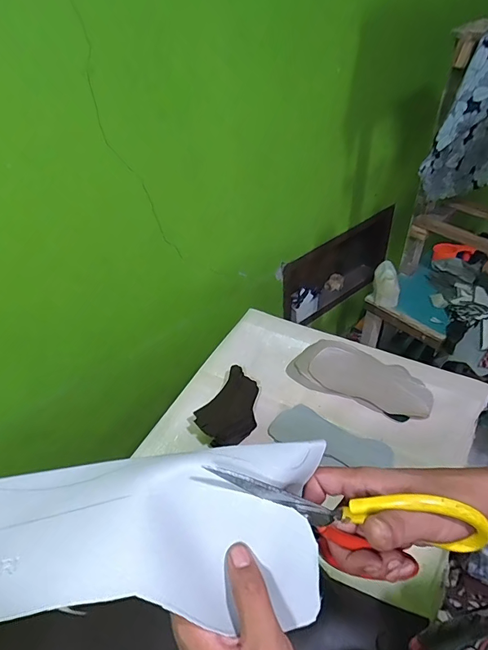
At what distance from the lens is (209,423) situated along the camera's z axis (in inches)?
32.67

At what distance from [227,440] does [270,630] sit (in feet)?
1.818

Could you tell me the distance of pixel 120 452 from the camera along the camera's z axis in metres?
1.314

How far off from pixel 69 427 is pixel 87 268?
0.484 m

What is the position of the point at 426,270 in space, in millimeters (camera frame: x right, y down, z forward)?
(595, -177, 1328)

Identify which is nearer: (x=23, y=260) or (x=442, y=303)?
(x=23, y=260)

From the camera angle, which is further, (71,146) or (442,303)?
(442,303)

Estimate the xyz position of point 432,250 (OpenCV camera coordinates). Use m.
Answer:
(0.629, -0.247, 1.358)

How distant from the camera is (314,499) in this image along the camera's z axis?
34.2cm

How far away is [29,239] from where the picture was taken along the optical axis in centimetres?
90.6

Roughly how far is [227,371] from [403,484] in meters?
0.669

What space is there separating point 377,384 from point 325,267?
1.136m

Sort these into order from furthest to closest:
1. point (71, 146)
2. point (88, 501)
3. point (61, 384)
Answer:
1. point (61, 384)
2. point (71, 146)
3. point (88, 501)

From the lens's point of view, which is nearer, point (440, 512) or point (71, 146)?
point (440, 512)

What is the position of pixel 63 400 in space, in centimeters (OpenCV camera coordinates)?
(-50.9, 21.2, 114.6)

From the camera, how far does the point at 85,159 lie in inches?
33.78

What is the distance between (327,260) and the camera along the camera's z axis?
191.3 cm

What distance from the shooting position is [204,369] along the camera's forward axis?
1.005 metres

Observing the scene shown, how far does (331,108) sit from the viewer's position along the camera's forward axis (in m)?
1.272

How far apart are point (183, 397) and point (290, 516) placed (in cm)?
66.6

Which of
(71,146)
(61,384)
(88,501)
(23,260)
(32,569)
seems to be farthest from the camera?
(61,384)

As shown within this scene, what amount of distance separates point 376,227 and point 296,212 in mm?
383

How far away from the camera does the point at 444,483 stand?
0.994 ft
